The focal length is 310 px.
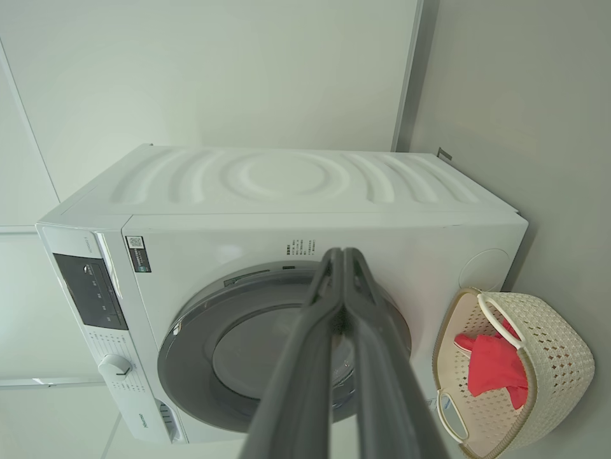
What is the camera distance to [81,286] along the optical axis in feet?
1.541

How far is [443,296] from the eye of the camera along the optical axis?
0.549 m

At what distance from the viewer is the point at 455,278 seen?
52.8cm

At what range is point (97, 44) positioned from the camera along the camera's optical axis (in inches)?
34.06

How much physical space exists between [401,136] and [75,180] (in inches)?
41.44

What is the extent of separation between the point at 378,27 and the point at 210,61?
0.491 m

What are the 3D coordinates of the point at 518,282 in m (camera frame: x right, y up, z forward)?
(0.419, -0.104, 0.574)

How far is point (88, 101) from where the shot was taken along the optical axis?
3.039 feet

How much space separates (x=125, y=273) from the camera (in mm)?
462

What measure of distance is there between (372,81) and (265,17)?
353 millimetres

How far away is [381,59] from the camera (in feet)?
3.171

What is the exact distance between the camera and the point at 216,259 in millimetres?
492

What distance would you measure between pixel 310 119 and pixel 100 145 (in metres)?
0.630

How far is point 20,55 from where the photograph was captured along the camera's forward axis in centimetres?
86.0

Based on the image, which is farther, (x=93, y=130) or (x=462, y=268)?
(x=93, y=130)

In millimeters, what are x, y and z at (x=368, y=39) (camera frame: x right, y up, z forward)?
(187, 557, 945)

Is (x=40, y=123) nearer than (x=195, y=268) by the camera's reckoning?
No

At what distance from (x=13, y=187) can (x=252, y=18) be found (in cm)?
85.5

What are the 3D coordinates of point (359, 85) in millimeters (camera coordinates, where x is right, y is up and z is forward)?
(170, 446, 996)

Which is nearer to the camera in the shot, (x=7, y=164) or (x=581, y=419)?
(x=581, y=419)

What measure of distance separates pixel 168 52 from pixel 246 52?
0.679 ft
